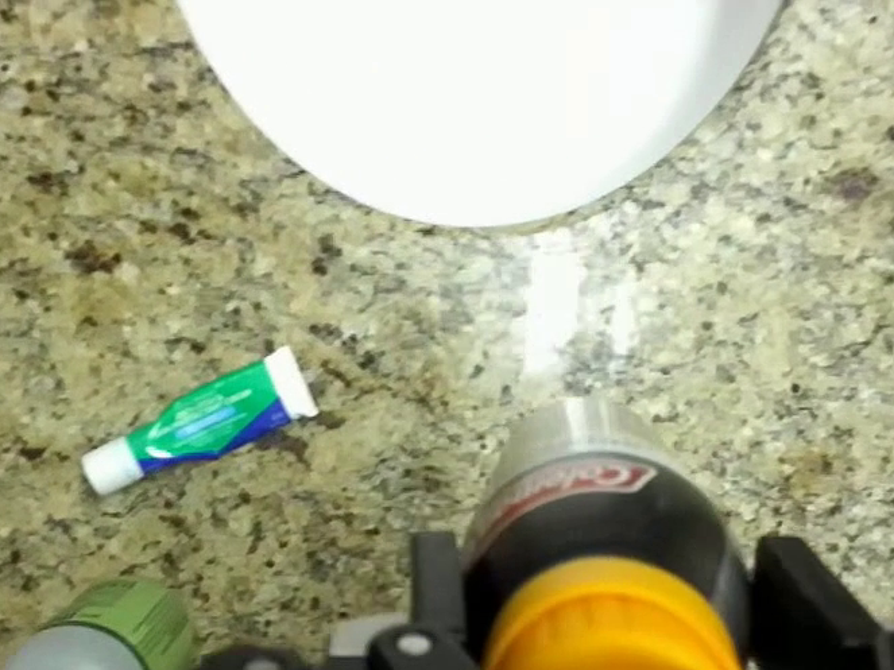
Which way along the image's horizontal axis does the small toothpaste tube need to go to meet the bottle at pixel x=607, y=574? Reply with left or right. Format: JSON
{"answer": "right"}
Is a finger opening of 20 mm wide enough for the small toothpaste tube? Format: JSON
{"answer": false}
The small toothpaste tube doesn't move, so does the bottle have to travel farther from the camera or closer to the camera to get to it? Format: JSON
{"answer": "farther"}
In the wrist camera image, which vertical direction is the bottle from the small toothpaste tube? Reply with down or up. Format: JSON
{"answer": "down"}
